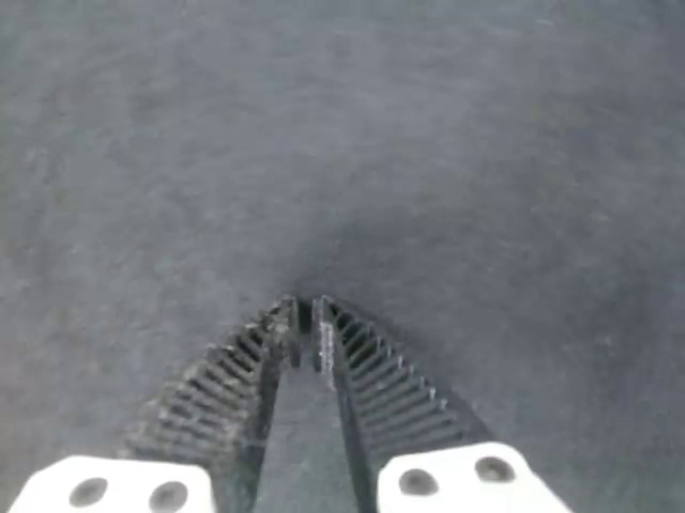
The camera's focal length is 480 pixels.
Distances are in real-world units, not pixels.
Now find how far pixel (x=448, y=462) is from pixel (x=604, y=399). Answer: 0.078m
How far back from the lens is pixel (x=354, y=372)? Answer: 0.102m
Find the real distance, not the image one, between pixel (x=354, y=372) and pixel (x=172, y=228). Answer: 0.059m
